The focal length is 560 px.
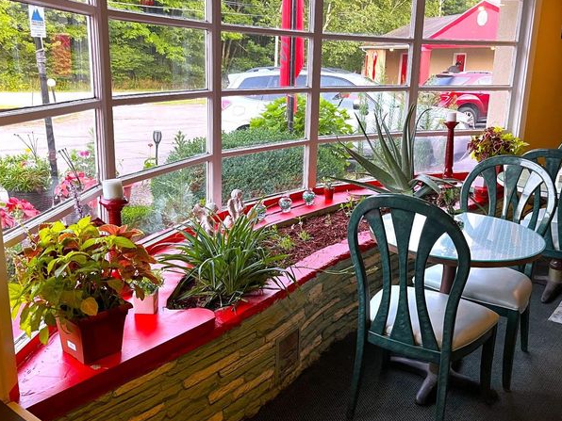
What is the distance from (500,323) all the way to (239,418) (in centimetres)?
160

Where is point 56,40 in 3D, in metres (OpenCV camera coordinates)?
(-0.72, -0.55, 1.80)

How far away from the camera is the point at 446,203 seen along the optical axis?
2854mm

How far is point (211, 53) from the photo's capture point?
2.64 meters

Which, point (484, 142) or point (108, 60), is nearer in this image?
point (108, 60)

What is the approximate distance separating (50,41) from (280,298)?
1237 millimetres

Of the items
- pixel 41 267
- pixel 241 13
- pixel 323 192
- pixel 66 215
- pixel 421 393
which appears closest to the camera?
pixel 41 267

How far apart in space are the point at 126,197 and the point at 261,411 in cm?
103

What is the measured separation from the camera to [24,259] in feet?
5.01

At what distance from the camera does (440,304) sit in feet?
7.09

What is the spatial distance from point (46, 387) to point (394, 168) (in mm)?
2296

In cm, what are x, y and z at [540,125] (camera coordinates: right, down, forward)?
(215, -70, 460)

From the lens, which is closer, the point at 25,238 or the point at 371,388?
the point at 25,238

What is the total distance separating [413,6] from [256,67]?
137 cm

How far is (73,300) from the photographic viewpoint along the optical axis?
59.5 inches

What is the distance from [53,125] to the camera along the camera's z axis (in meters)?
1.80

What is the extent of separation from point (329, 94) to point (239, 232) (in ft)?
4.86

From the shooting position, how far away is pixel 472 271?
254 centimetres

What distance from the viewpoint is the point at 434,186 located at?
280 cm

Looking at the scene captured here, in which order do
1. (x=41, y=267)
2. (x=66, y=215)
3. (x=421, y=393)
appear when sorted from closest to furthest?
(x=41, y=267) → (x=66, y=215) → (x=421, y=393)

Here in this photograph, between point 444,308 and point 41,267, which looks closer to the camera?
point 41,267

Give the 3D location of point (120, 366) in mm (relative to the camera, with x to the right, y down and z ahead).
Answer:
(-467, 455, 1624)

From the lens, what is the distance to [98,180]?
2101 mm
